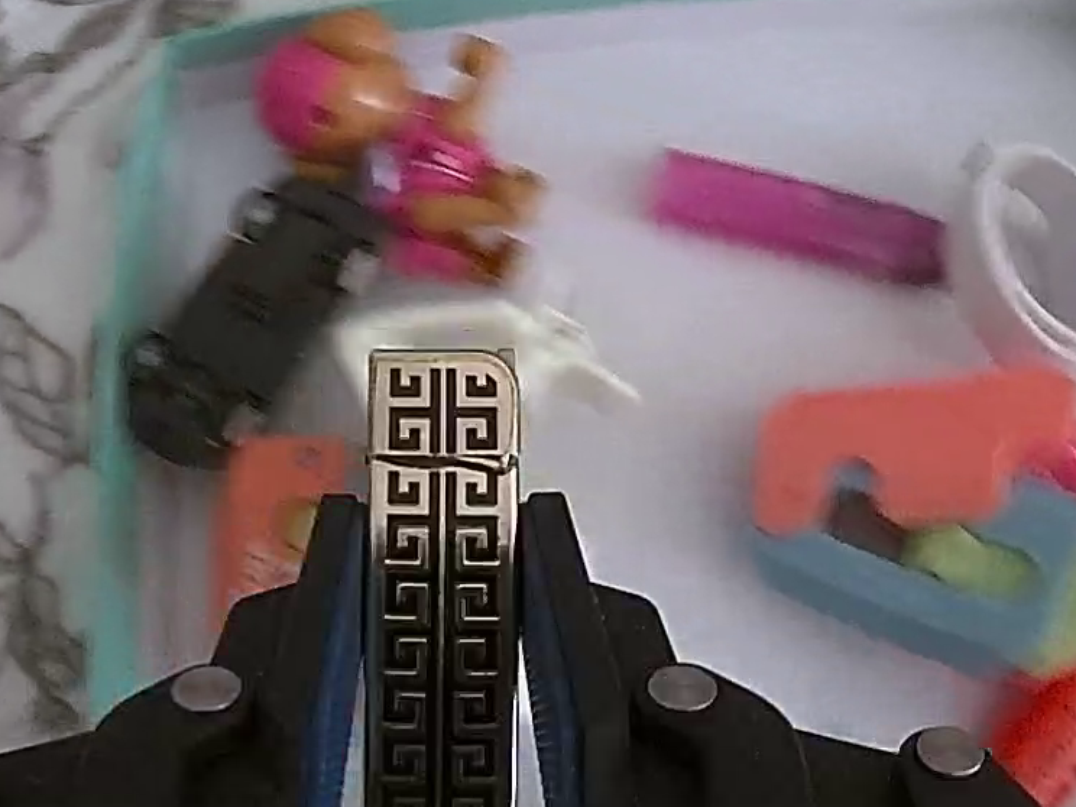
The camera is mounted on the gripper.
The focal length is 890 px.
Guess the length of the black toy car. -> 3.0in
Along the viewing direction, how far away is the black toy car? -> 7.8in
